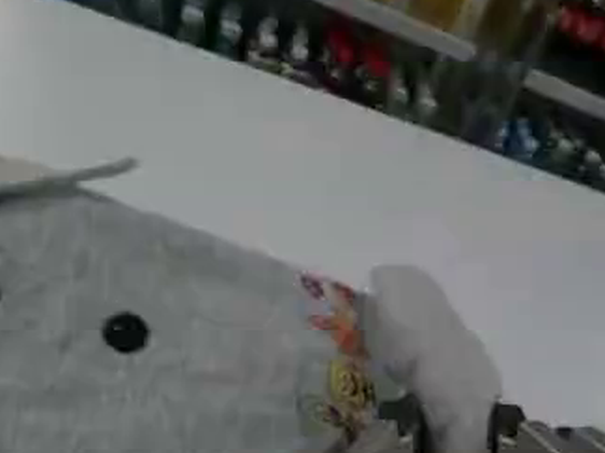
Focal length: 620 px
Along the camera's viewing axis, the grey polo shirt located at (x=96, y=379) is 0.222 m out.
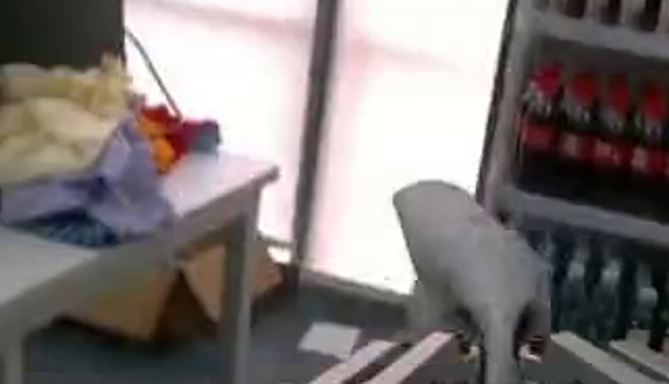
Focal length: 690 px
Along the camera's viewing axis, pixel (x=285, y=299) is 2.300 m out.
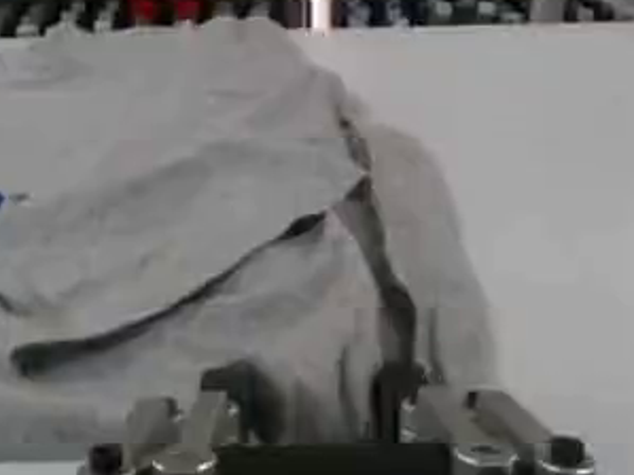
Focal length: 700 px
Along the camera's viewing axis, pixel (x=289, y=145) is 0.348 m out.
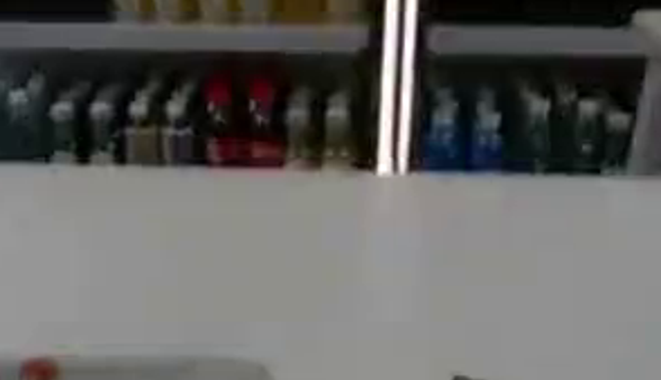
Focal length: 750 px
Along the camera's viewing axis, pixel (x=610, y=30) is 1.202 m out.
